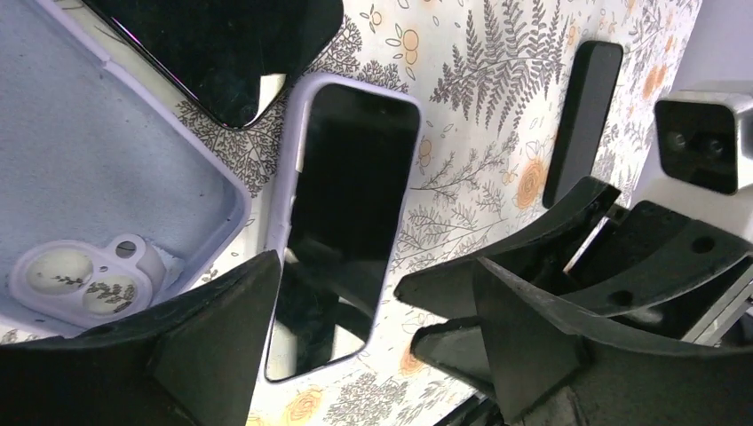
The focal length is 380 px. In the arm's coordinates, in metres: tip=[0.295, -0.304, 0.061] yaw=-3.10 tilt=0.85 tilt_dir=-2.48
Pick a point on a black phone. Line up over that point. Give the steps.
Black phone: at (231, 48)
Spot straight below the gripper: (316, 232)
Offset right in the image ≈ -0.026 m
Offset up in the image ≈ 0.077 m
Image right, in the arm's axes = (cos(yaw), sin(yaw)) = (cos(-3.10), sin(-3.10)) = (-0.999, -0.042)
Image up, in the arm's axes = (-sin(yaw), cos(yaw)) = (0.042, -0.999)
Move = offset right × image right + offset up × image up = -0.026 × (-0.999, -0.042) + 0.077 × (0.042, -0.999) = (0.029, -0.076) m
New position = tip + move = (0.295, -0.304) + (0.029, -0.076) = (0.324, -0.380) m
Distance to move = √(0.029² + (-0.076)²) = 0.081 m
Lined up before the move (within 0.02 m)? 0.081 ≥ 0.02, so no
